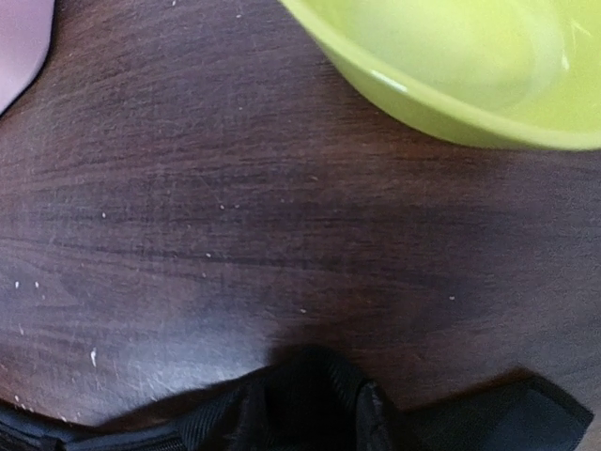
**Question:** How far away does point <60, 238> sit from the point where this was shot? Tell me briefly.
**Answer:** It's roughly 114 millimeters from the lens.

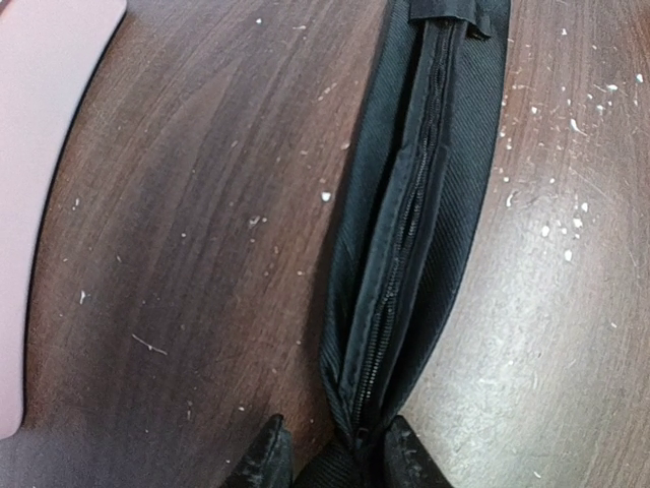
**Question:** How far away does point <421, 250> sit from the point where this was shot? Tell me briefly.
**Answer:** It's roughly 112 millimeters from the lens.

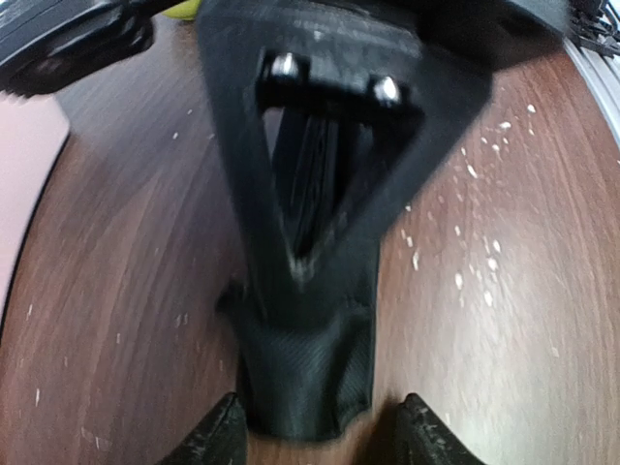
**Question:** How far away does point <547, 279> sit from the point where this was shot? Tell me briefly.
**Answer:** It's roughly 110 millimeters from the lens.

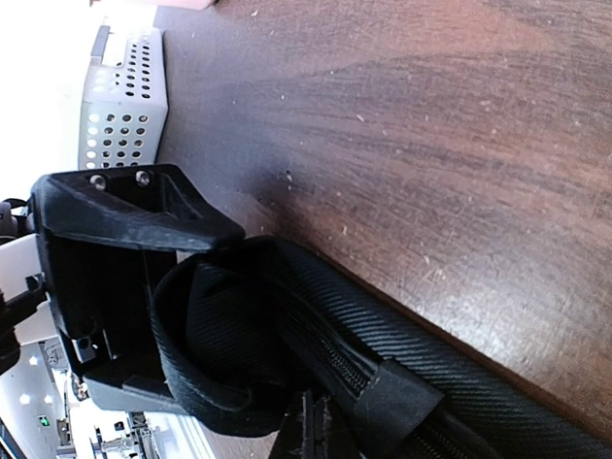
**Question:** How far away does point <372, 174> sit from the point where this was shot? Tell me briefly.
**Answer:** It's roughly 79 millimeters from the lens.

